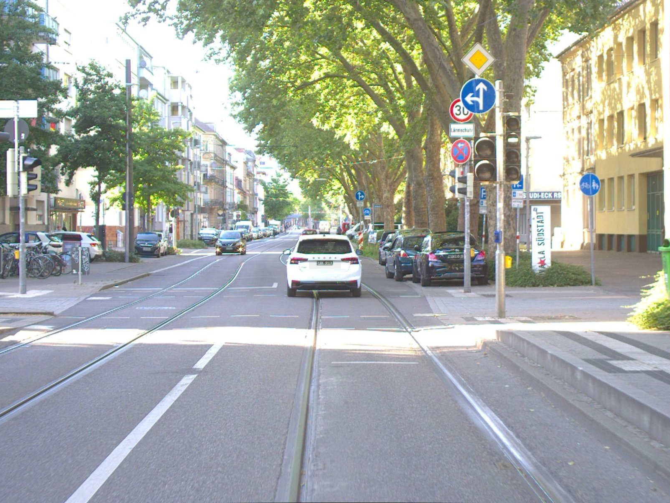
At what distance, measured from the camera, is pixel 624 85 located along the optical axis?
7750cm

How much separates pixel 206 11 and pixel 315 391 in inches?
1212

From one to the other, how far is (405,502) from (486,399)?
503 centimetres

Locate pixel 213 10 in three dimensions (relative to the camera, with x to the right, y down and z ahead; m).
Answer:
(-3.42, -6.75, 40.53)

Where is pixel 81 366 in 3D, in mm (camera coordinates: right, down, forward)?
(-2914, 1315, 16533)

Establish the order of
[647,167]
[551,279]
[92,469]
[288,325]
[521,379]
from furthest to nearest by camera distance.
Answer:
[647,167] → [551,279] → [288,325] → [521,379] → [92,469]

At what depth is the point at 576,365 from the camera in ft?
42.1

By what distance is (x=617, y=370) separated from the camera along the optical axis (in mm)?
12421

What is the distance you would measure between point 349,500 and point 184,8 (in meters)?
35.1

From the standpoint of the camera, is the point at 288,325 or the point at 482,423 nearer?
the point at 482,423

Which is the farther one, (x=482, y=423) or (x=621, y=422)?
(x=482, y=423)

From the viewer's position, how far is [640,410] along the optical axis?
1002cm

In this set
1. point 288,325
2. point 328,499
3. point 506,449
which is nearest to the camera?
point 328,499

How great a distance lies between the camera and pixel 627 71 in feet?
251

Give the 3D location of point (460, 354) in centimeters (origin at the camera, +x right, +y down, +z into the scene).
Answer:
(155, 126, 1768)

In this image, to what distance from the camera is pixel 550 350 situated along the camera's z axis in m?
14.4

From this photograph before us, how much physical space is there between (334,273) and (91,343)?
12455mm

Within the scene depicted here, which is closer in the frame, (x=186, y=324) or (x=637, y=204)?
(x=186, y=324)

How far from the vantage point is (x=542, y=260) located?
124 ft

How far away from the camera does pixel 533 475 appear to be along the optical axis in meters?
9.21

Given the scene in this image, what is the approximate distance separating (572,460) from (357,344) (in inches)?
399

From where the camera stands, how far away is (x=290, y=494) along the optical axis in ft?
27.7

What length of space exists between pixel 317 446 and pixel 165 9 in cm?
3795
